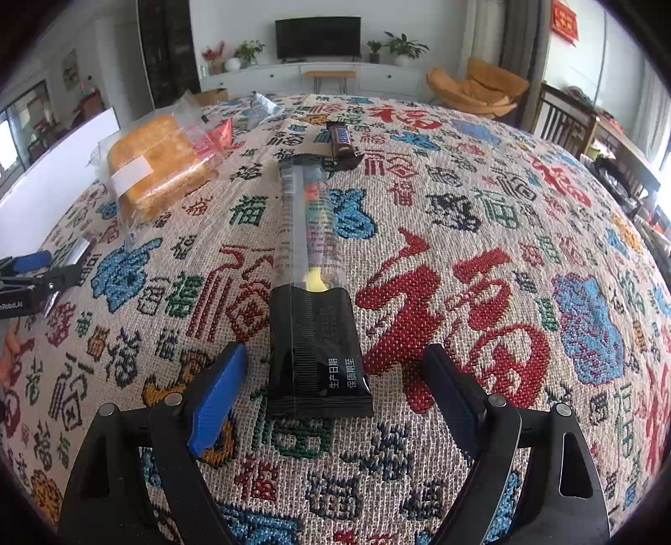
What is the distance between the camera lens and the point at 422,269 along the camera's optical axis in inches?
6.02

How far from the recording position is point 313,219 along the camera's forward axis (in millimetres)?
161

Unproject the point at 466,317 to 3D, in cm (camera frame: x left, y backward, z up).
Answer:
(-7.5, -13.1, -2.3)

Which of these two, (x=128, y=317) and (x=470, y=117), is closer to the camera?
(x=128, y=317)

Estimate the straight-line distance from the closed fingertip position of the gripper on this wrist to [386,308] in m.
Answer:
0.035

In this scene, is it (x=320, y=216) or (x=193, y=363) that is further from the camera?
(x=320, y=216)

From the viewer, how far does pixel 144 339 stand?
121 millimetres

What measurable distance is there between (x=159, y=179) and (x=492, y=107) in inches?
75.01

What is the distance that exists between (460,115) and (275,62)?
274.3 cm

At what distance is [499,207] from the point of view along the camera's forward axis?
19.4 cm

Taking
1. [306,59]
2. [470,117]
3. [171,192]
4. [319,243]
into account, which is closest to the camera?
[319,243]

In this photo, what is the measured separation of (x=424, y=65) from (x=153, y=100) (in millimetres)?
3314

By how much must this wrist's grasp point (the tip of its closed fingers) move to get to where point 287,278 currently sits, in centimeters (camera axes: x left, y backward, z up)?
(2.4, -0.1, 3.6)

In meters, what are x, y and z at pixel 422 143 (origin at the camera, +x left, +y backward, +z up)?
(-0.112, -0.277, 0.166)

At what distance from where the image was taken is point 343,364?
0.104 meters

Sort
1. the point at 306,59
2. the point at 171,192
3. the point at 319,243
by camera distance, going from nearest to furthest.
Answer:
the point at 319,243, the point at 171,192, the point at 306,59

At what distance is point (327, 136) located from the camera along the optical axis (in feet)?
0.916

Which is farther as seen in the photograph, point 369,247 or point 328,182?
point 328,182

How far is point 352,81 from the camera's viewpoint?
2057mm

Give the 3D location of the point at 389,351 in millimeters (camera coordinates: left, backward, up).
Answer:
(-28, -121, -36)

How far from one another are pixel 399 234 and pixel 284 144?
18.7cm

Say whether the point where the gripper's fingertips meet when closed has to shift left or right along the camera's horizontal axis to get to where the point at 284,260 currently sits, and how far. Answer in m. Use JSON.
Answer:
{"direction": "left", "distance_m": 0.027}

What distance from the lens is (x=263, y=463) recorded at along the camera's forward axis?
0.087 metres

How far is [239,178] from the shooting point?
22.0 centimetres

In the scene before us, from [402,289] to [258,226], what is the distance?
10.8 cm

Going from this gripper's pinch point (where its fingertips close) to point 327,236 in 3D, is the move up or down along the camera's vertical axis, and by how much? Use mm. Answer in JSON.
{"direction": "up", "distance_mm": 62}
